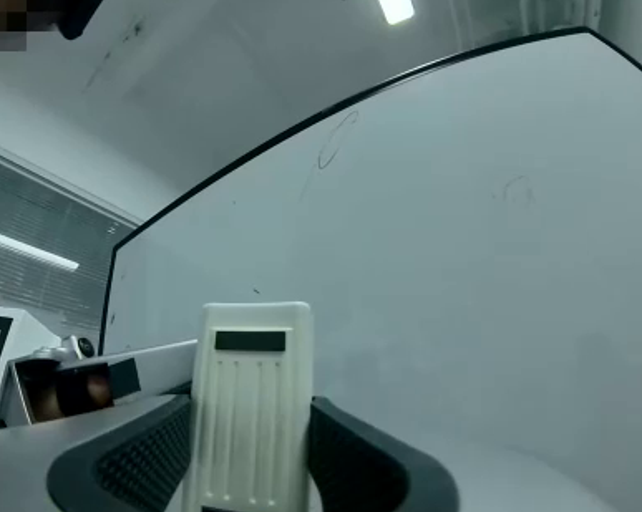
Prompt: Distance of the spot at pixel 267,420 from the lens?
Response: 3.3 inches.

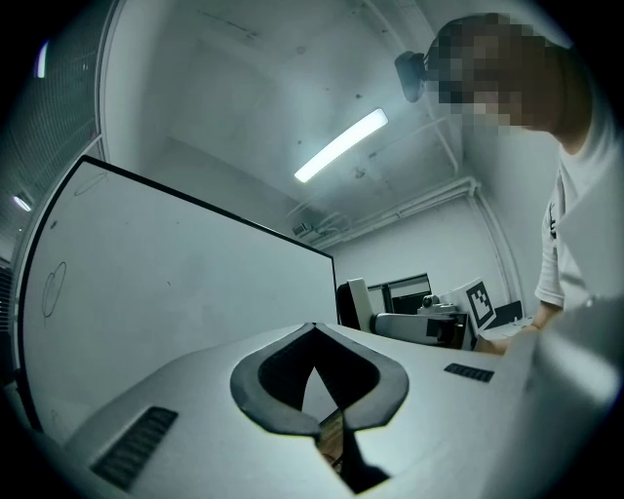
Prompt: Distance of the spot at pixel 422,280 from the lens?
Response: 85.3 inches.

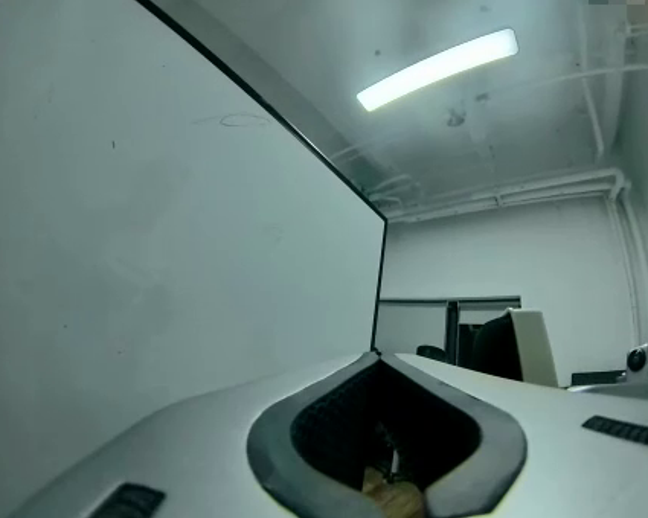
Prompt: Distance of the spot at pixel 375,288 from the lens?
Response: 31.0 inches.

